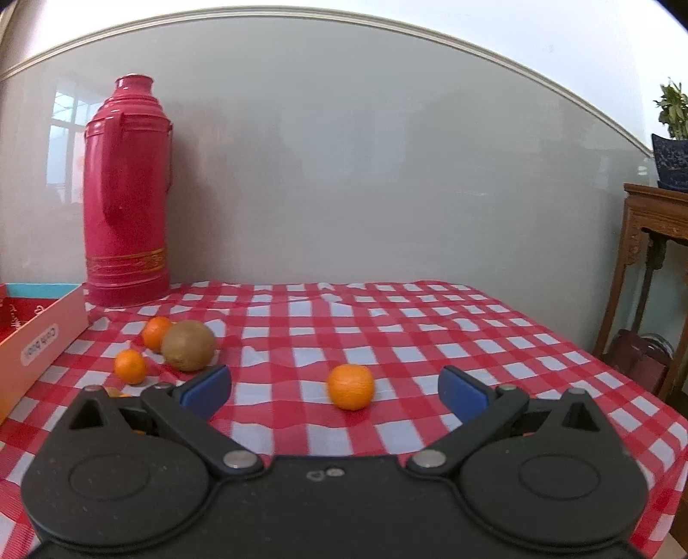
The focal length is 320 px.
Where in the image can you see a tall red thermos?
[127, 194]

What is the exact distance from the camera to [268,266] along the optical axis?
56.7 cm

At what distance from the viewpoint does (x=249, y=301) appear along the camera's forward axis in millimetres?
458

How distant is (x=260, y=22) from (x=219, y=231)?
42.1 centimetres

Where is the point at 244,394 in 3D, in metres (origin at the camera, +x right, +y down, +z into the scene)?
(-0.075, 0.084, 0.247)

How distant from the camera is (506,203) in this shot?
61.5 centimetres

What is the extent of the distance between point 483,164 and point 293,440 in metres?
0.630

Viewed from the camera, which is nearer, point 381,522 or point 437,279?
point 381,522

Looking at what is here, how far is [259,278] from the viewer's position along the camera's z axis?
56.9 cm

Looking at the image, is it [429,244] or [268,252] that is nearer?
[268,252]

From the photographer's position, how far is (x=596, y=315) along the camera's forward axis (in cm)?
77.3

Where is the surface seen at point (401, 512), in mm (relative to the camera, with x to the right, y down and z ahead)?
(11, 36, 43)

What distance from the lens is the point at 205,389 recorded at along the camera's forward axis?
10.5cm

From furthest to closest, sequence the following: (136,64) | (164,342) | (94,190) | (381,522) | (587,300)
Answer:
1. (587,300)
2. (136,64)
3. (94,190)
4. (164,342)
5. (381,522)

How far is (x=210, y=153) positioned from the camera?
1.619 feet

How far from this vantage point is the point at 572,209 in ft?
2.141

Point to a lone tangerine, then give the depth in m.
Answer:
(351, 386), 0.231 m

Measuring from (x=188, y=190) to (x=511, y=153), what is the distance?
670 mm

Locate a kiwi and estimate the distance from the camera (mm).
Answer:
[188,345], 259 mm

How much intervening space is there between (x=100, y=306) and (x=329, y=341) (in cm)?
34.1

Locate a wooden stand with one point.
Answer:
(655, 252)
